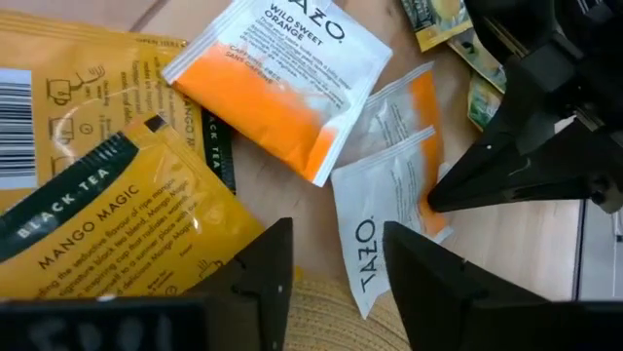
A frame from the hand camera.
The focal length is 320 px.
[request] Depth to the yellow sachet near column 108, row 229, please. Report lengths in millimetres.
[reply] about 85 millimetres
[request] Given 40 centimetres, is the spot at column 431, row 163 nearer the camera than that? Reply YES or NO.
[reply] YES
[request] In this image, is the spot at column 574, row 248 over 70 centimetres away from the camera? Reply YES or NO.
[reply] NO
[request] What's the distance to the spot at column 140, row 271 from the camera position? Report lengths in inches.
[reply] about 3.5 inches
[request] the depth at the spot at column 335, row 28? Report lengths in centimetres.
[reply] about 14.3 centimetres
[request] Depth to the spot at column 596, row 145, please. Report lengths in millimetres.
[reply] about 122 millimetres
